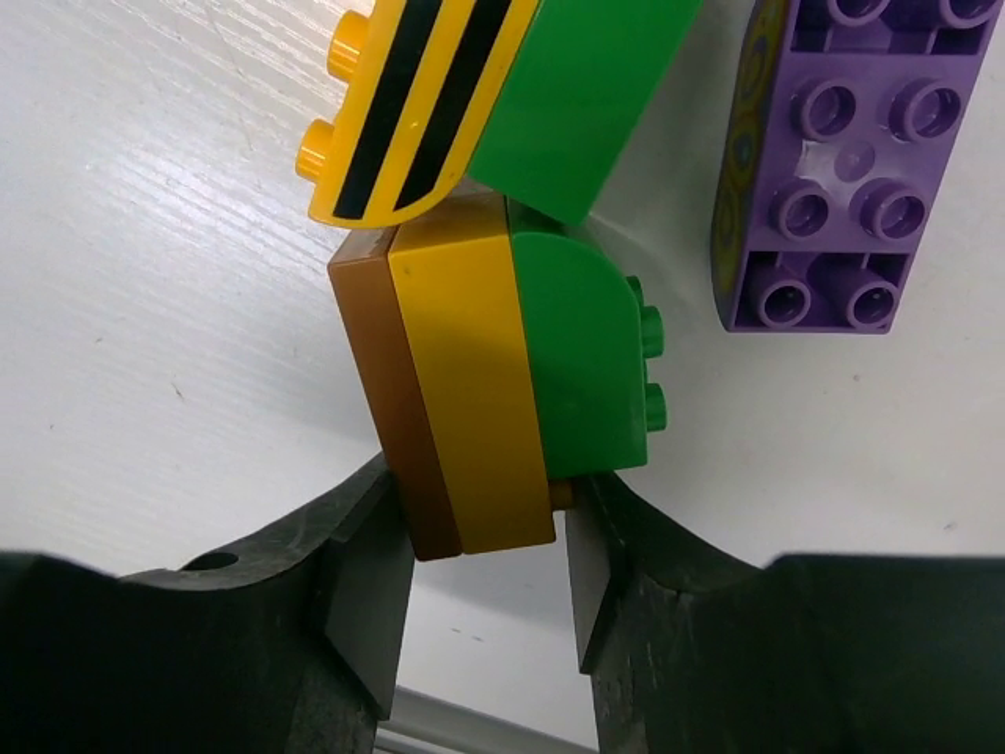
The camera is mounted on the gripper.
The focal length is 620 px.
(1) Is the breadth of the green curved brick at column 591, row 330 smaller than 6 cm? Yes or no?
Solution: Yes.
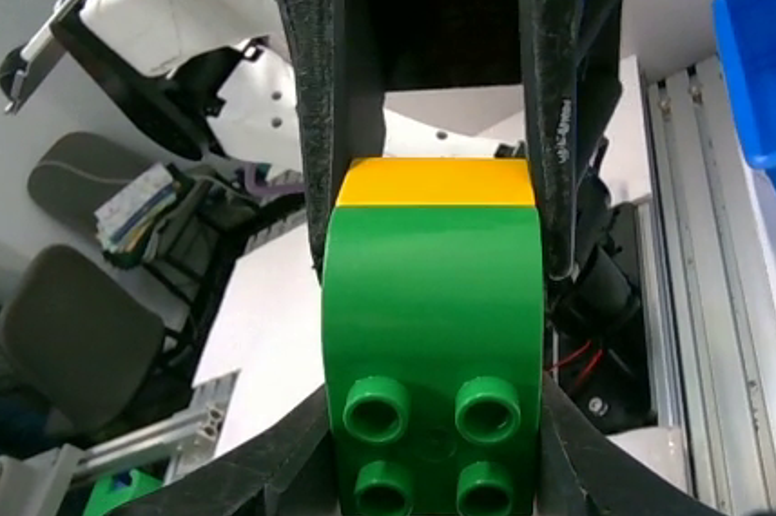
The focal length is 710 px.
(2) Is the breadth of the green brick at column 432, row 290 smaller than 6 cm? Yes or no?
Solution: Yes.
